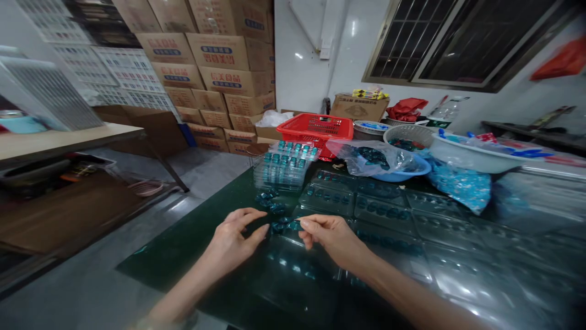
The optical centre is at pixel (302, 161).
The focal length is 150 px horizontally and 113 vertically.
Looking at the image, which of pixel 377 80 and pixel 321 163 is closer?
pixel 321 163

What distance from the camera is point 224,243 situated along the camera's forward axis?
198 mm

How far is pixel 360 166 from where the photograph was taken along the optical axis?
18.62 inches

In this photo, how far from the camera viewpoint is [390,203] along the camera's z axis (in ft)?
1.461

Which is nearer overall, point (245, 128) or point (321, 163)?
point (321, 163)

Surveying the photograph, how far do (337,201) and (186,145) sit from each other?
7.212ft

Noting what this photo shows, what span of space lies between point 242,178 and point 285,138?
30.6cm

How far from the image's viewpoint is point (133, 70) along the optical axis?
4.904 feet

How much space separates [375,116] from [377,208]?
1041 millimetres

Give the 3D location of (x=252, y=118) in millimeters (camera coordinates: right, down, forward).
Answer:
(-513, -583, 1478)

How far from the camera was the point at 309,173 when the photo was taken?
55.9 cm

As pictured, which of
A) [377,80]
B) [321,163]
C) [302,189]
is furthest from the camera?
[377,80]

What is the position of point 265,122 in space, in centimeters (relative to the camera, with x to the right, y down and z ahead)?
(-35.7, -49.6, 138.5)

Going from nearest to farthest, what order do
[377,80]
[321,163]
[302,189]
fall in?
[302,189] < [321,163] < [377,80]

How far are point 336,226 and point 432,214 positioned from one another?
38.3cm

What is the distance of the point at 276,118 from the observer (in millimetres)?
1464

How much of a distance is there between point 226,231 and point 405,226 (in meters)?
0.417

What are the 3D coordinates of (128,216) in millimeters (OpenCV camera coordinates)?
(-1304, 545, 1080)

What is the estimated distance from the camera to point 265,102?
146.9 cm

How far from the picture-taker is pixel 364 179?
552mm

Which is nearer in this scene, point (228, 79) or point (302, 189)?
point (302, 189)

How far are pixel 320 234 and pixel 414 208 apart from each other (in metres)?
0.385

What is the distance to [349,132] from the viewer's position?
640 mm
